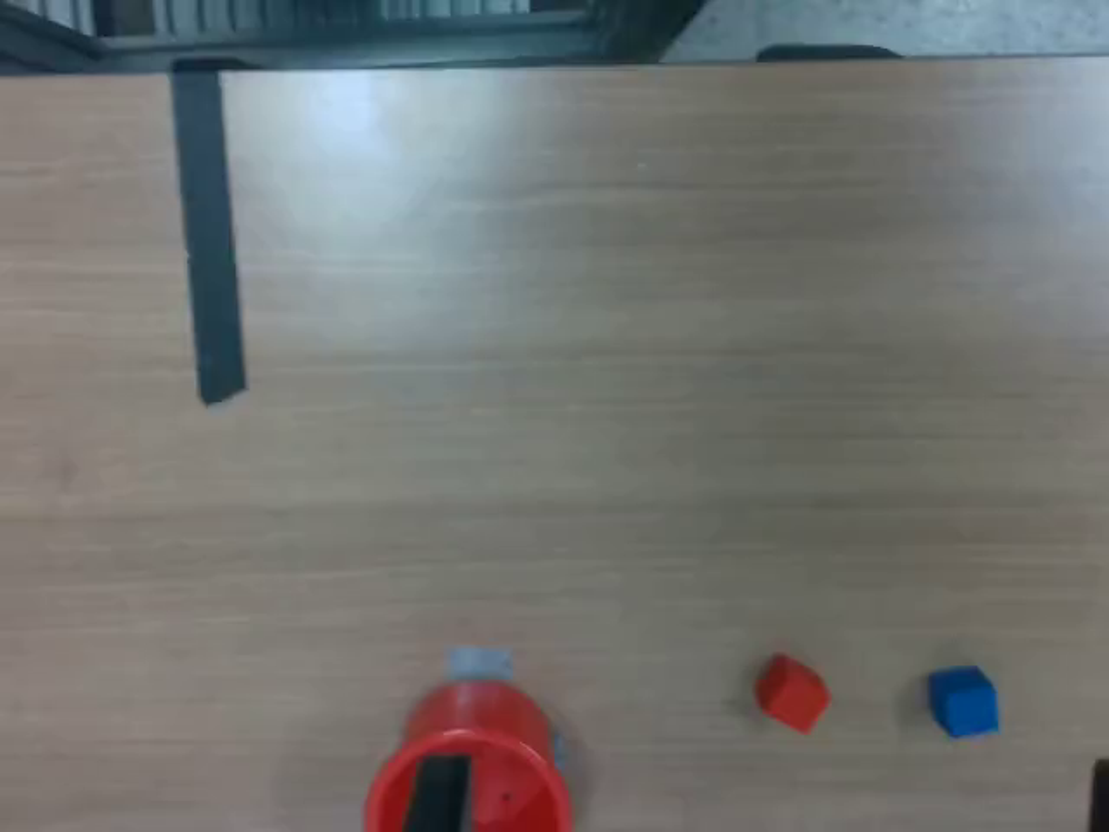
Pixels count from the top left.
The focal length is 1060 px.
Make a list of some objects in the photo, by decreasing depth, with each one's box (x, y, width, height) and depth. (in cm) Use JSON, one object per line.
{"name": "red cup", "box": [364, 681, 208, 151], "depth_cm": 56.2}
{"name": "blue cube", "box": [929, 666, 71, 72], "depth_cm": 54.5}
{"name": "red cube", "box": [756, 653, 74, 82], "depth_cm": 53.8}
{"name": "black tape strip", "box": [170, 71, 76, 335], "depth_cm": 50.2}

